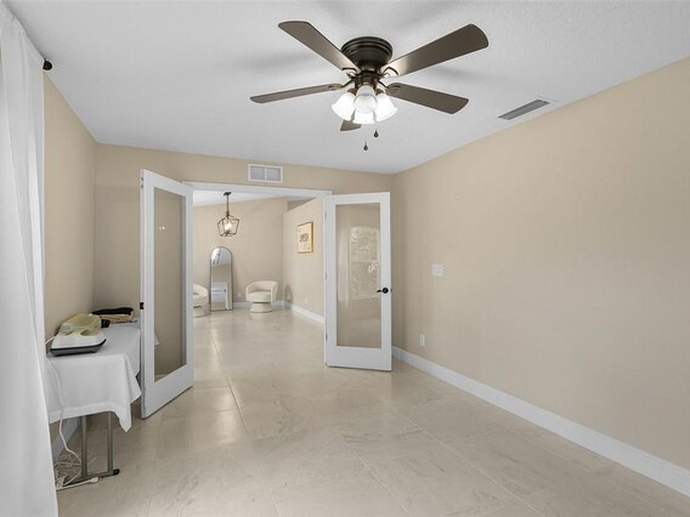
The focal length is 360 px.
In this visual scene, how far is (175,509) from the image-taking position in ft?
6.53

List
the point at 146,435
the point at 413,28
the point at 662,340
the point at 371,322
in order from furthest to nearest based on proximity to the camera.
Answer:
the point at 371,322 → the point at 146,435 → the point at 662,340 → the point at 413,28

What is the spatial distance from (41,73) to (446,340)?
4002 millimetres

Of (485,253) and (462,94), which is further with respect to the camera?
(485,253)

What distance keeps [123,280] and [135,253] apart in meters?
0.30

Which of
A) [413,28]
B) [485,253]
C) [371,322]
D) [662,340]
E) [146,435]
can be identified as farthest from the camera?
[371,322]

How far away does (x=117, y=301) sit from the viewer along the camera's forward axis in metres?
3.56

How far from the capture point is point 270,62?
7.12ft

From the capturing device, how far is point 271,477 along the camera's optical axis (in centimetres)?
228

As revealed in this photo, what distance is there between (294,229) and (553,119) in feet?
23.1

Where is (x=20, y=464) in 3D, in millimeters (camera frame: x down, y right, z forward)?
(892, -1408, 1546)

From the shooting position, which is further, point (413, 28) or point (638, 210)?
point (638, 210)

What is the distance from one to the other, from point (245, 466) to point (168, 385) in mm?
1450

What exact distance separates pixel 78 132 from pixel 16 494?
2633 millimetres

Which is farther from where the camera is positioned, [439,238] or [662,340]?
[439,238]

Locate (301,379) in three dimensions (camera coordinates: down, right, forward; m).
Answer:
(1.37, -0.49, 4.11)

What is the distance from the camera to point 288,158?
4206 mm

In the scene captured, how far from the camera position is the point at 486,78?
2.39 meters

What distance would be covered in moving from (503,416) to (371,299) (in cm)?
195

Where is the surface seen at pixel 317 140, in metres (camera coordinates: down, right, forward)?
(-1.18, -0.27, 3.59)

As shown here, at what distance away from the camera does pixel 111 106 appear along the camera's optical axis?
2741 mm

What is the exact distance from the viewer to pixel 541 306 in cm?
304

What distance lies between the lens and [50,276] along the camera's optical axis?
2.36 m
